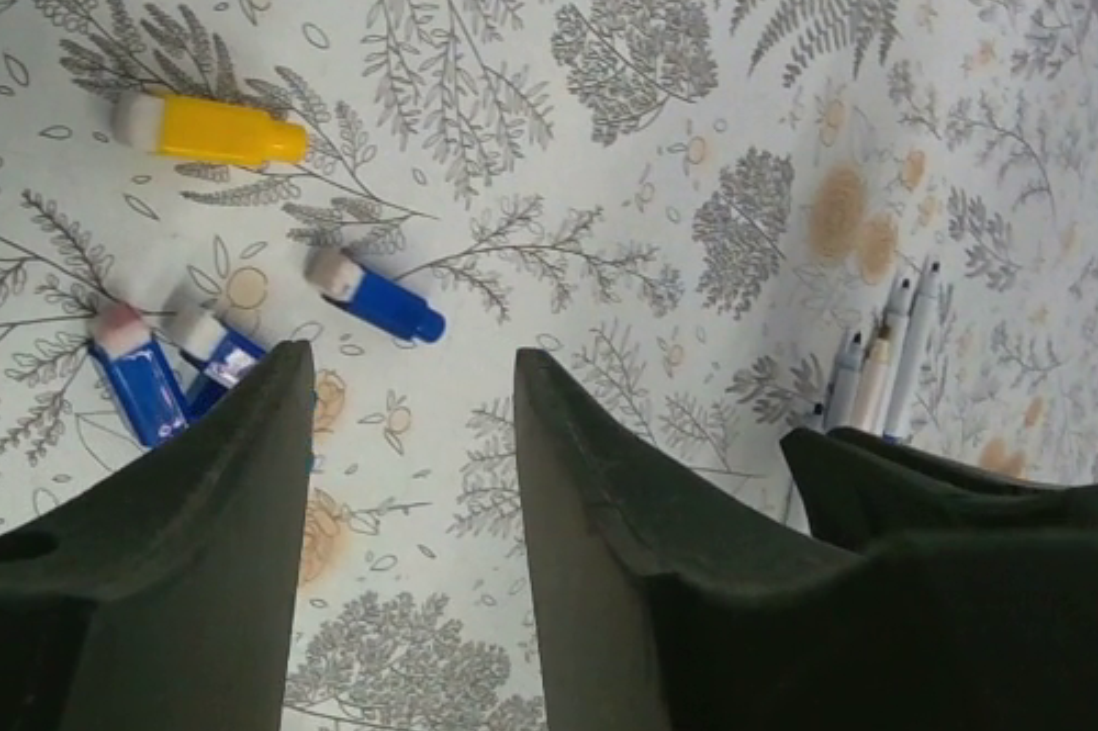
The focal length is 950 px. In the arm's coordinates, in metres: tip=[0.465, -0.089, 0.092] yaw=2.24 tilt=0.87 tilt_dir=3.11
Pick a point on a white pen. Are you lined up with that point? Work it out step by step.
White pen: at (923, 317)
Spot straight below the gripper: (195, 257)
Error right in the image ≈ 0.345 m
Error up in the image ≈ -0.080 m
Image right, in the arm's axes = (cos(yaw), sin(yaw)) = (cos(2.24), sin(2.24)) = (-0.620, 0.784)
Image up, in the arm's axes = (-sin(yaw), cos(yaw)) = (-0.784, -0.620)
Move = error right * image right + error up * image up = 0.345 * (-0.620, 0.784) + (-0.080) * (-0.784, -0.620) = (-0.151, 0.320) m
New position = tip + move = (0.465, -0.089) + (-0.151, 0.320) = (0.314, 0.231) m
Length of the move = sqrt((-0.151)^2 + 0.320^2) = 0.354 m
Lined up (within 0.02 m)? 0.354 >= 0.02, so no
